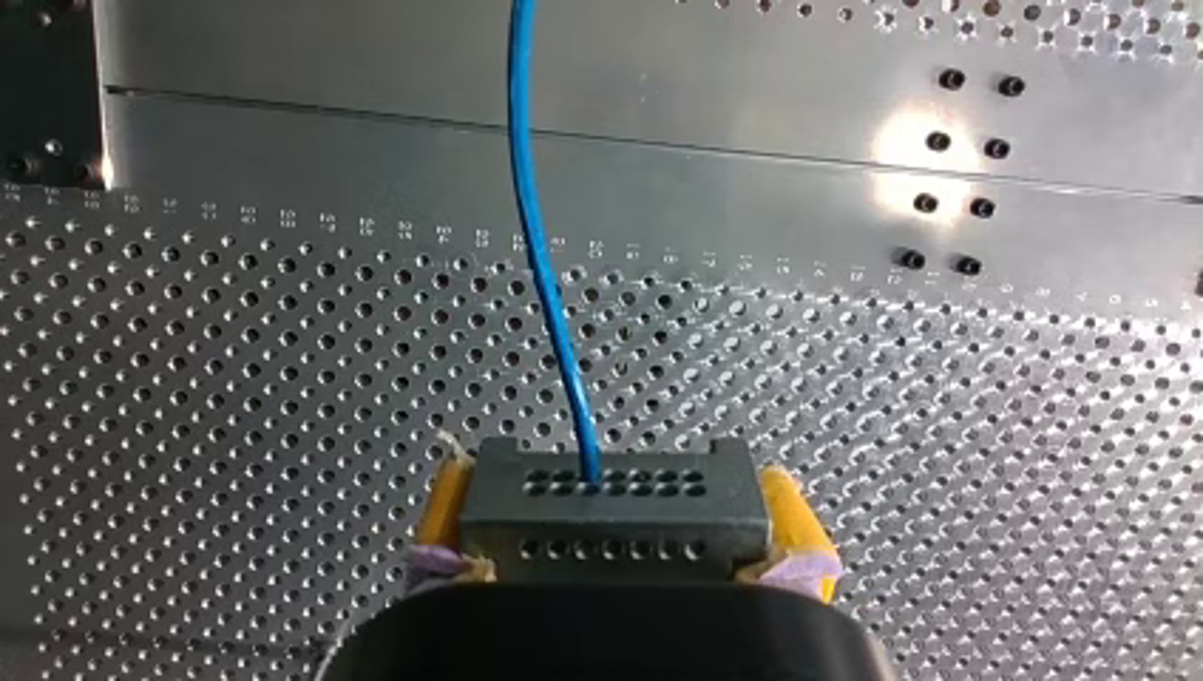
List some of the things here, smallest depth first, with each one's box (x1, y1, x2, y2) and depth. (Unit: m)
- black metal plate: [0, 0, 105, 187]; 0.397 m
- black screw: [6, 153, 37, 182]; 0.408 m
- black screw: [71, 162, 99, 184]; 0.409 m
- black screw: [897, 250, 925, 270]; 0.431 m

